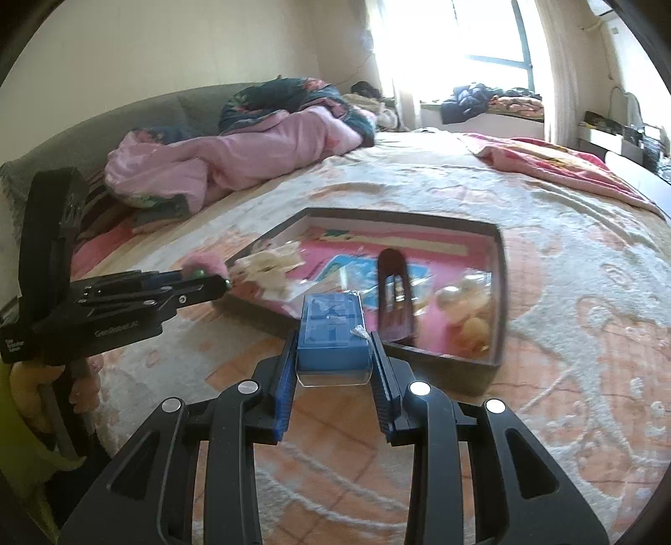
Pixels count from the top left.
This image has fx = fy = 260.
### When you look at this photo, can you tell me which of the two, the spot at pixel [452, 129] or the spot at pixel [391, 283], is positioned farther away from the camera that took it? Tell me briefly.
The spot at pixel [452, 129] is more distant.

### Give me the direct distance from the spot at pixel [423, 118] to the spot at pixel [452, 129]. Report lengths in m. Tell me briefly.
About 0.324 m apart.

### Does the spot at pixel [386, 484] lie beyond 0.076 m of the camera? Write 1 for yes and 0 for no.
1

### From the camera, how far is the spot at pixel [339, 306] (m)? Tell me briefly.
I'd estimate 0.121 m.

